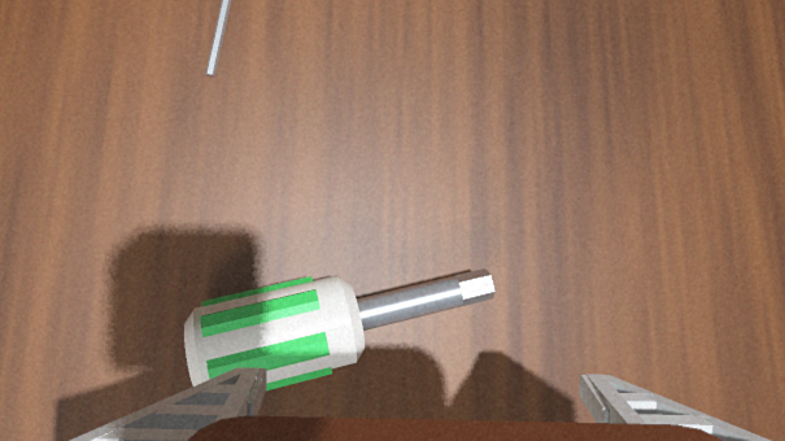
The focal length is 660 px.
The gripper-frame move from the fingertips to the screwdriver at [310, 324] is 27 mm to the left, 1 mm up and 29 mm forward.
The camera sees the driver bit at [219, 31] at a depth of 209 mm.
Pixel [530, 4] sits 138 mm from the gripper's fingertips.
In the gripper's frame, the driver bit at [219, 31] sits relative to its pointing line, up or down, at 79 mm up.
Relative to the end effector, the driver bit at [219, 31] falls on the left.
